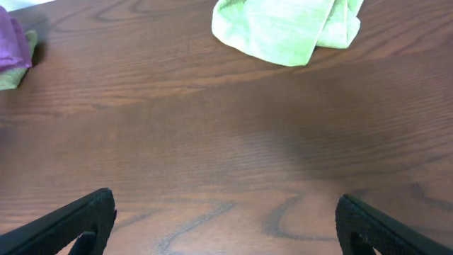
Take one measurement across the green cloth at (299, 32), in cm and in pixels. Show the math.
Real size ≈ 22.5 cm
Opposite edges: (213, 32), (357, 32)
Size in the image = 357 - 213 = 144 px
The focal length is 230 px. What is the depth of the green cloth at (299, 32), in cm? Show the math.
Distance = focal length · real size / size in the image = 230 · 22.5 / 144 = 35.9 cm
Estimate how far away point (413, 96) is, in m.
0.301
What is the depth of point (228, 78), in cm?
36.9
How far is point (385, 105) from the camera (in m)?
0.304
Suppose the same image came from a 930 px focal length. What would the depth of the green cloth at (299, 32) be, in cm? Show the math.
Distance = focal length · real size / size in the image = 930 · 22.5 / 144 = 145.3 cm
